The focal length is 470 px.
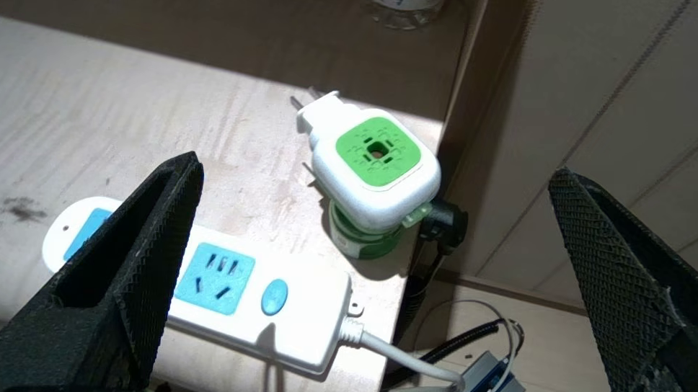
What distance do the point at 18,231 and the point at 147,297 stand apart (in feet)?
0.936

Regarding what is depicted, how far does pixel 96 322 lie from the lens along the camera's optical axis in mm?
69

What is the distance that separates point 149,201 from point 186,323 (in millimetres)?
176

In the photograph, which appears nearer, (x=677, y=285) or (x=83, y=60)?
(x=677, y=285)

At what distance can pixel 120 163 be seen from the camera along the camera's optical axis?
33.3cm

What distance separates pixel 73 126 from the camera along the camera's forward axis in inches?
13.78

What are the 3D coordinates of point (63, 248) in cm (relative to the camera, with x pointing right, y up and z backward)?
(-17.9, -3.3, -28.6)

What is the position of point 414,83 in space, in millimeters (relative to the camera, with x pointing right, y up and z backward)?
(52, 89, -369)

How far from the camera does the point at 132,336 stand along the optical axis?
3.10 inches

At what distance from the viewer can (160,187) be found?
102 mm

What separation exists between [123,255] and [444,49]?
1.141ft

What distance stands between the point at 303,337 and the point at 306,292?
0.081 ft

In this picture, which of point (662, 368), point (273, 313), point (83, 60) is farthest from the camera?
point (83, 60)

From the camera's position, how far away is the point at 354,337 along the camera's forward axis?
26.0 centimetres

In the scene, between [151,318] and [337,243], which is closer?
[151,318]

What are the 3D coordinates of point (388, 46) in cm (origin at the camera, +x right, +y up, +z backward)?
(3.2, 12.6, -39.0)

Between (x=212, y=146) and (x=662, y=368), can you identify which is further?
(x=212, y=146)

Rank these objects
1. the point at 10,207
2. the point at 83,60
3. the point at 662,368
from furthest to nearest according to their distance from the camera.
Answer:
the point at 83,60 → the point at 10,207 → the point at 662,368

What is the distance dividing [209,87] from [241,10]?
0.311ft

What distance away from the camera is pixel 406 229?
0.310 meters

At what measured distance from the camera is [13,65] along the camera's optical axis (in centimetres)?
38.4

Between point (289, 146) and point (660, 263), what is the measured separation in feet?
0.901

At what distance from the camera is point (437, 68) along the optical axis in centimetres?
37.6
